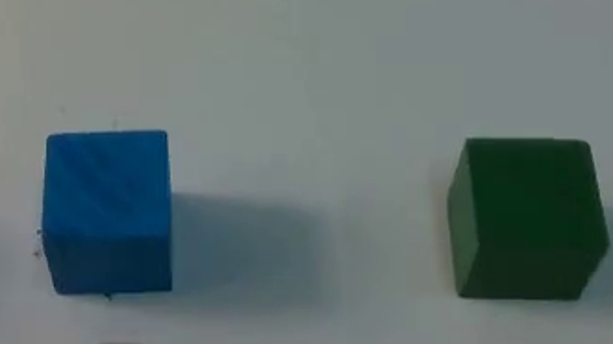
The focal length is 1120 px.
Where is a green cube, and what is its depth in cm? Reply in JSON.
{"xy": [526, 219], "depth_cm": 43.6}
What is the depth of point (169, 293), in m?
0.476
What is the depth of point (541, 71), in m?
0.542
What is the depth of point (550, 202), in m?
0.440
